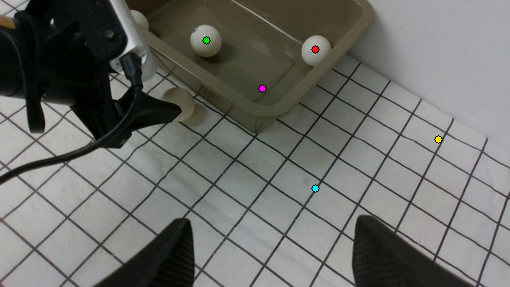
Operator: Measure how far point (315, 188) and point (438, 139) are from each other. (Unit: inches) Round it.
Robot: ~7 inches
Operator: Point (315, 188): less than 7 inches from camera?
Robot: No
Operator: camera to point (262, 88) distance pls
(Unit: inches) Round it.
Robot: ~19 inches
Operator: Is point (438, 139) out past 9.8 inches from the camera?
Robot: Yes
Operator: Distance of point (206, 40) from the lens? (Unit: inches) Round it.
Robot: ~18 inches
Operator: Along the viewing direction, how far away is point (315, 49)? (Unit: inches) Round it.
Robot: ~19 inches
